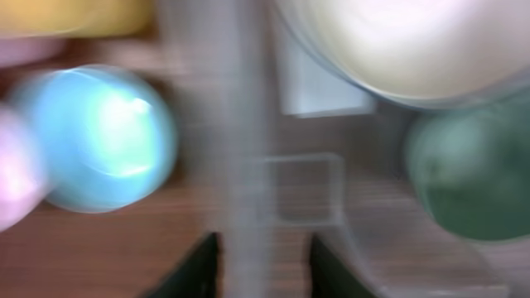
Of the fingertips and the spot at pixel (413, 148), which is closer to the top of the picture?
The spot at pixel (413, 148)

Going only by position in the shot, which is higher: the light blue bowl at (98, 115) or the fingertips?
The light blue bowl at (98, 115)

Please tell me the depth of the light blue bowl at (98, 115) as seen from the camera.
Approx. 26.1 centimeters

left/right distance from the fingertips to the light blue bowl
Left 16.3 centimeters

